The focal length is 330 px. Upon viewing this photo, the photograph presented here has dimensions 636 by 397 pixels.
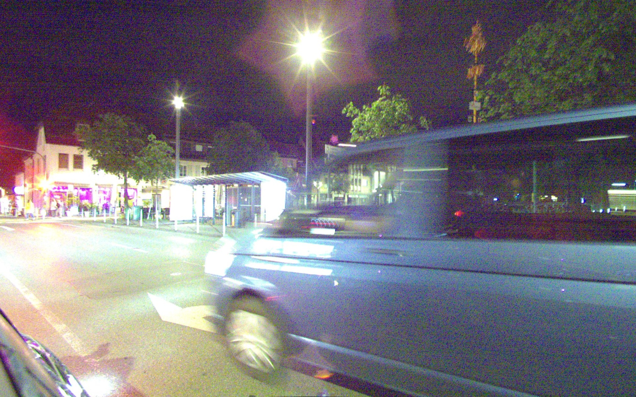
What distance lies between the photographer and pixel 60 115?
115ft

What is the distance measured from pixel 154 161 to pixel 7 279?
1863 centimetres

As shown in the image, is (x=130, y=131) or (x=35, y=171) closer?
(x=130, y=131)

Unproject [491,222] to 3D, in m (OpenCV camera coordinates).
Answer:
(0.92, 0.13, 1.71)

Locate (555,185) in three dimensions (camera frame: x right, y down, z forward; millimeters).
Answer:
(1199, -59, 1634)

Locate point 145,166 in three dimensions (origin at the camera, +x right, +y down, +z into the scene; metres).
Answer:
(-11.62, -2.10, 22.89)

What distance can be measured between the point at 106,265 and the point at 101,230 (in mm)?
12350

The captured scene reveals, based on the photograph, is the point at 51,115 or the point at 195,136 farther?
the point at 195,136

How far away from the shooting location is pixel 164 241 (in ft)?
39.8

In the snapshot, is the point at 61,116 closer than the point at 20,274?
No

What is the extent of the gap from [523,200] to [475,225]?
1.36ft

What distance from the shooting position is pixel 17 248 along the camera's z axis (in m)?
10.6

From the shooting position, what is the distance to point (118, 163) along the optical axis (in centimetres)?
2524

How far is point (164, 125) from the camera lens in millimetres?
42501

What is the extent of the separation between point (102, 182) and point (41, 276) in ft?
109

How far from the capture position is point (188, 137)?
139 ft

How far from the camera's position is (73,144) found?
109 ft

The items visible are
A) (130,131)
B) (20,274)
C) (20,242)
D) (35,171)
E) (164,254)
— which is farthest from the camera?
(35,171)

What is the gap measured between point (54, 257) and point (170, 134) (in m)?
35.6

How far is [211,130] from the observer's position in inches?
1842

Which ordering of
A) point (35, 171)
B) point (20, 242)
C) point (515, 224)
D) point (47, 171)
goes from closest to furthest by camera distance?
point (515, 224), point (20, 242), point (47, 171), point (35, 171)

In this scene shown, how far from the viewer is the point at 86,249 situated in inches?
395

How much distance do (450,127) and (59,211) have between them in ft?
120
